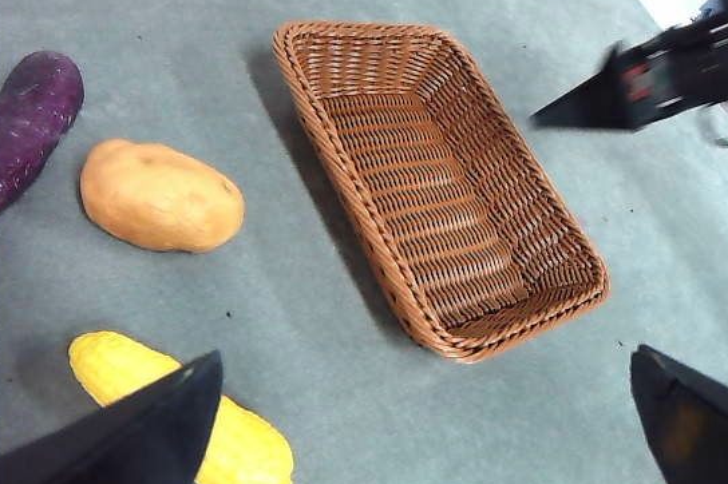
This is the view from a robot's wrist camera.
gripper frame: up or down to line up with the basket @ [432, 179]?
down
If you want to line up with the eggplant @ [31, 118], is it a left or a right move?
left
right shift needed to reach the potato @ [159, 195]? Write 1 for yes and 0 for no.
0
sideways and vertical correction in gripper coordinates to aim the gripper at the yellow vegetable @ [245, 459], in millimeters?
left by 92 millimeters, down by 137 millimeters
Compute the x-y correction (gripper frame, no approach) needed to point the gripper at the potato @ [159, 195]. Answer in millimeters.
left by 155 millimeters, down by 24 millimeters
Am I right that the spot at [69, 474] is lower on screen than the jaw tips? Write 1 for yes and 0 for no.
1
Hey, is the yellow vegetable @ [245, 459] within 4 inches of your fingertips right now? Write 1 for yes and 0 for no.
0
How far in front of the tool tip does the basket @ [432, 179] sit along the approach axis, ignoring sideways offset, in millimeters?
404 millimeters
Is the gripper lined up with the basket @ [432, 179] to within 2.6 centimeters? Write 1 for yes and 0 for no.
0
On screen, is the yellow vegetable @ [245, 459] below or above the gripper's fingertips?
below
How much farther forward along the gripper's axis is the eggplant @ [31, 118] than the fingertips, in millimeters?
249 millimeters
